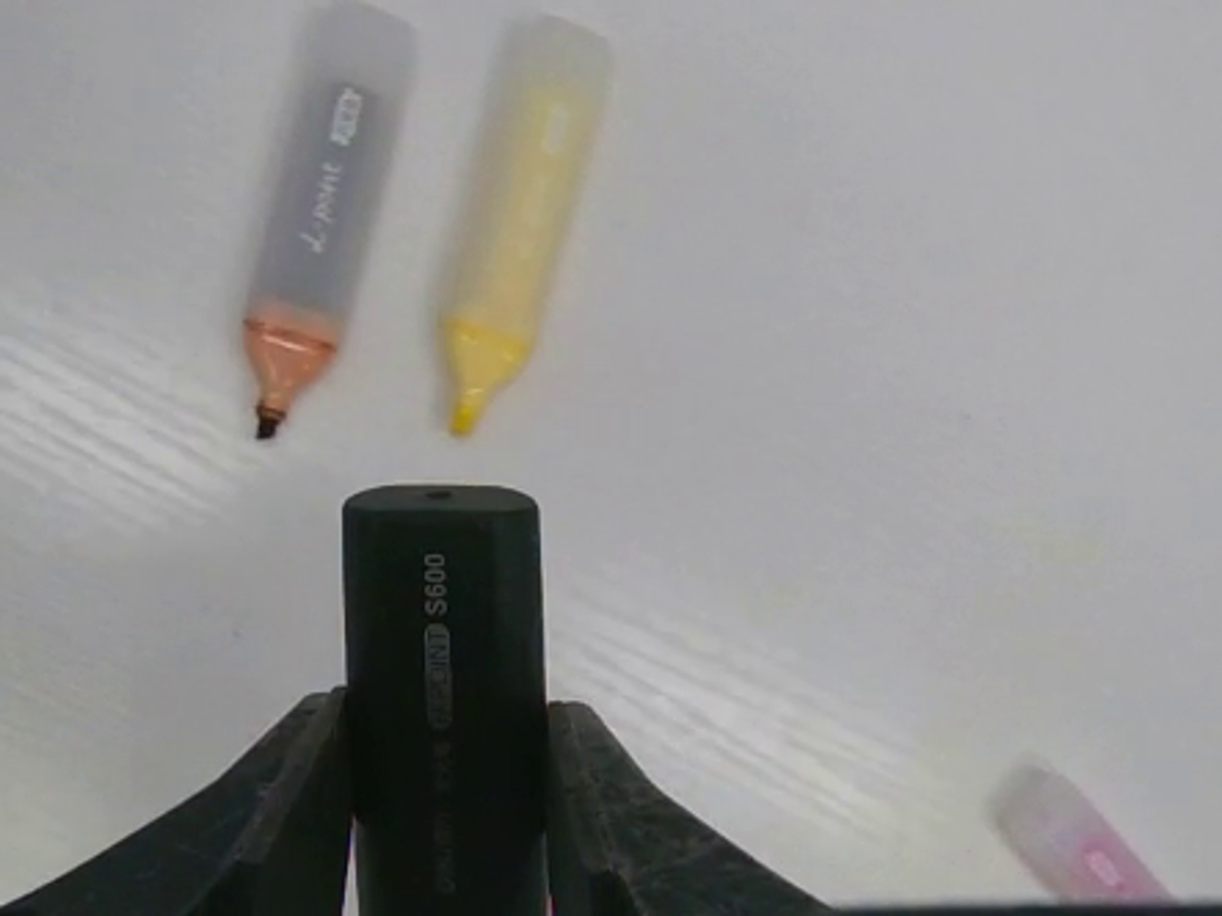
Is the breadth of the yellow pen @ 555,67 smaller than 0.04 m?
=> yep
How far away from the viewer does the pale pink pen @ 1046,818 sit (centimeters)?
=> Its depth is about 33.0 cm.
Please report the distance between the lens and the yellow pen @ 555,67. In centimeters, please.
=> The camera is 28.3 cm from the yellow pen @ 555,67.
